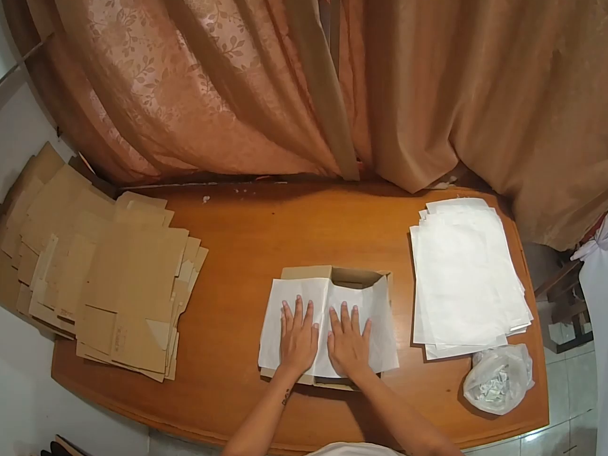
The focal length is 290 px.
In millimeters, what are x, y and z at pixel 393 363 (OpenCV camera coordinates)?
(165, 261, 498)

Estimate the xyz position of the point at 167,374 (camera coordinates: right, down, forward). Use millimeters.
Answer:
(-373, 373, 637)

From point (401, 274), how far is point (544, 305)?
1313mm

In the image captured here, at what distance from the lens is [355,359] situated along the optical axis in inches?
20.74

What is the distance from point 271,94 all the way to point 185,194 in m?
0.51

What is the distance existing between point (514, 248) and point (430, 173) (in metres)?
0.35

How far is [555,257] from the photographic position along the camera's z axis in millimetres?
1358

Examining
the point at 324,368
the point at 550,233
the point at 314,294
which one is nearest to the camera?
the point at 324,368

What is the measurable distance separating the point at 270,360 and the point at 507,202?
87.5 centimetres

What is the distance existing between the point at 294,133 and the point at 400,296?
497mm

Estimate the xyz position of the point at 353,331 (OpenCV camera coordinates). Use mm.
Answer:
(102, 221, 589)

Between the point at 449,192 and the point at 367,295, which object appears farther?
the point at 449,192

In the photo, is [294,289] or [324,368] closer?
[324,368]

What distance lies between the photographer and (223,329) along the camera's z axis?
0.70 metres

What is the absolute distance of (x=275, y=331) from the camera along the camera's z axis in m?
0.62

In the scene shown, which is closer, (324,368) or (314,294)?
(324,368)

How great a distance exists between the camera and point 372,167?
90.3 centimetres

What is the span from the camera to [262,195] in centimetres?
91.5

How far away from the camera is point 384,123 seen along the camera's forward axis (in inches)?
26.20

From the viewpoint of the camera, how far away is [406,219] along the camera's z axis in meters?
0.83

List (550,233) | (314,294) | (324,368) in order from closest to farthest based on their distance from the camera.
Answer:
1. (324,368)
2. (314,294)
3. (550,233)

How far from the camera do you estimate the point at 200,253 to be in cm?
81.6

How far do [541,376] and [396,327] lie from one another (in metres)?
0.45
